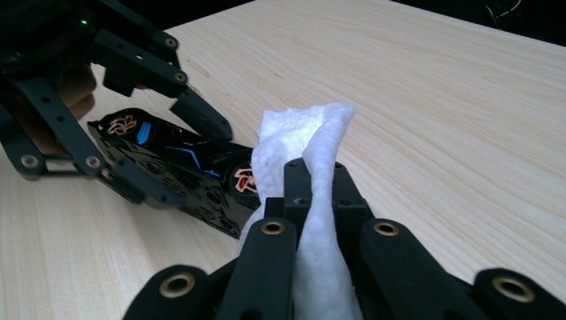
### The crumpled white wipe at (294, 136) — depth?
11.9cm

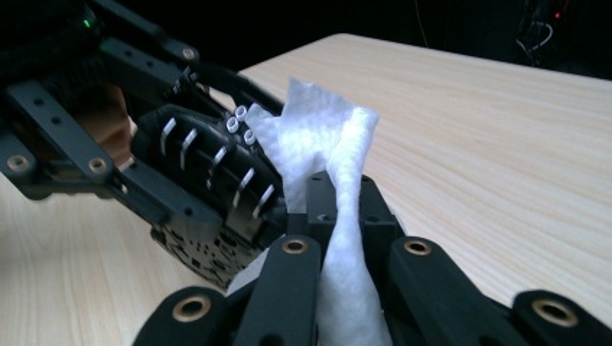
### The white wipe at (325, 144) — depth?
11.2cm

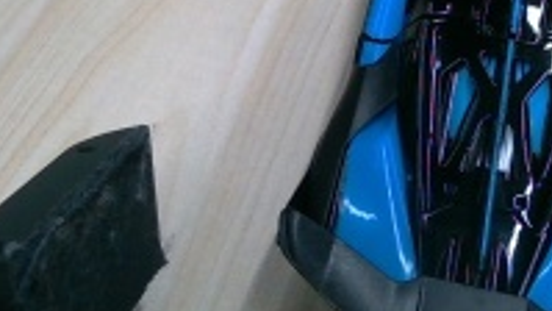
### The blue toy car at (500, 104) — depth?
10.6cm

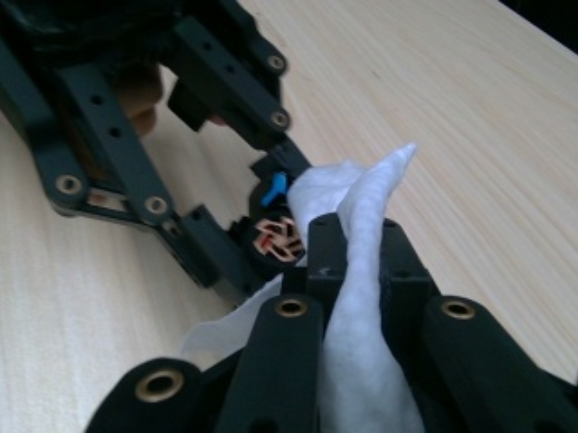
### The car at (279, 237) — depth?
11.1cm

